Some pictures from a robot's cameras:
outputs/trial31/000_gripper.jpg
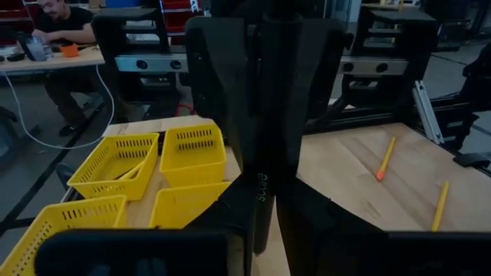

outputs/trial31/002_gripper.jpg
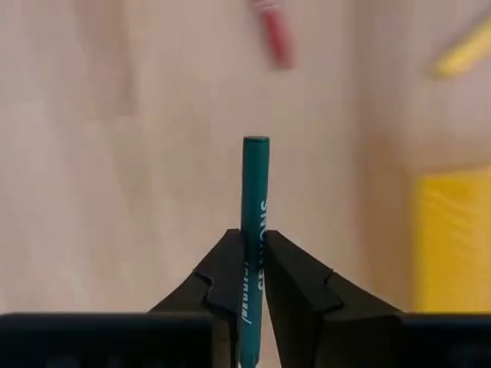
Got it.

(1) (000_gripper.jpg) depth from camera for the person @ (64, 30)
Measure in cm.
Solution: 191.8
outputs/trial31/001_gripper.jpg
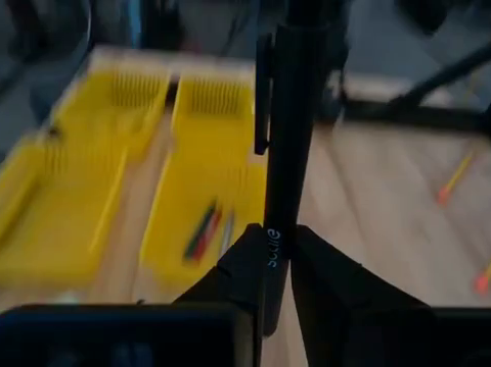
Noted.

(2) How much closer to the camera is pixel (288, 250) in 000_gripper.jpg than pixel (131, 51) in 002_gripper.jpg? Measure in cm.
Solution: 7.1
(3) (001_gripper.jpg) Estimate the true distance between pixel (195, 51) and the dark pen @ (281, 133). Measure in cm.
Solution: 263.9
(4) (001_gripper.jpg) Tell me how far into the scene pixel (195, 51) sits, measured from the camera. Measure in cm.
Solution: 249.9
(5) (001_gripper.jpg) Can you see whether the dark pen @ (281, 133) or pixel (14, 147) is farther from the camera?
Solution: pixel (14, 147)
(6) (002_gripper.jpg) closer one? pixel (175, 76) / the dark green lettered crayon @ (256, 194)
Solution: dark green lettered crayon @ (256, 194)
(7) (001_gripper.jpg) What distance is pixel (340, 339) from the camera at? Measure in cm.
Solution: 6.3
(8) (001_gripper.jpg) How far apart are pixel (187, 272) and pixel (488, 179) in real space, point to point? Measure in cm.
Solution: 51.0
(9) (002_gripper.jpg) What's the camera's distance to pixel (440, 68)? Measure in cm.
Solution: 17.8
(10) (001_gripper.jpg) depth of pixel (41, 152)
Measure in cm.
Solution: 36.6
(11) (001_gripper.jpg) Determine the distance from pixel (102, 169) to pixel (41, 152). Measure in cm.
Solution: 6.5
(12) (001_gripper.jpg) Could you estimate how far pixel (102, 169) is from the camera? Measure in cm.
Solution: 38.2
